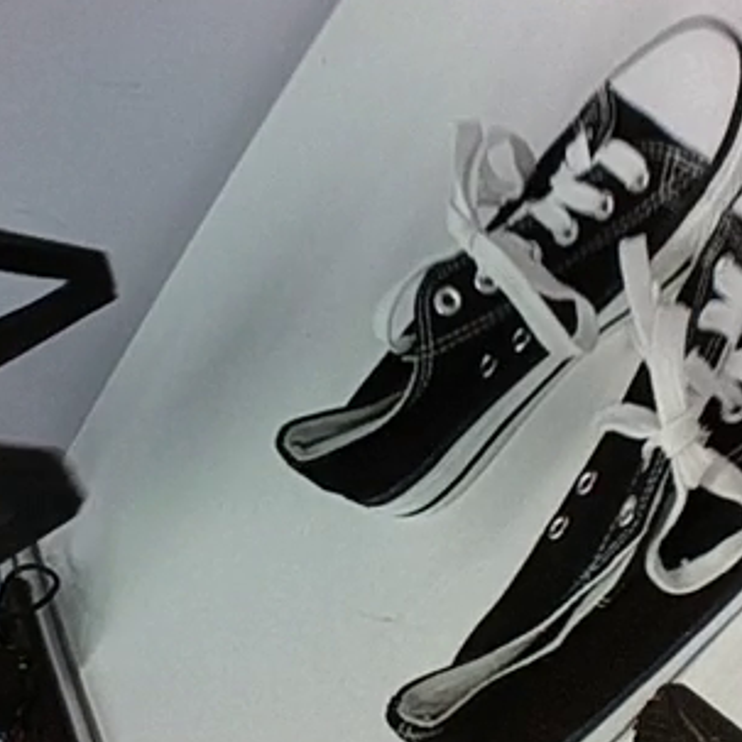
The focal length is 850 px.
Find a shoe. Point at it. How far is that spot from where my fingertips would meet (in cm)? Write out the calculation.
Where the fingertips would meet: pixel (292, 740), depth ≈ 9.4 cm
Shoe: pixel (490, 319), depth ≈ 30.3 cm
Forward = object depth − fingertip depth = 30.3 − 9.4 = 20.9 cm
Right of the fingertips ≈ 7.7 cm
Down from the fingertips ≈ -5.1 cm
Total distance = √(forward² + right² + down²) = √(20.9² + 7.7² + (-5.1)²) = 22.8 cm
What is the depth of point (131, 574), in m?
0.522
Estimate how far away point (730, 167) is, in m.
0.265
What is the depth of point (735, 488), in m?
0.209
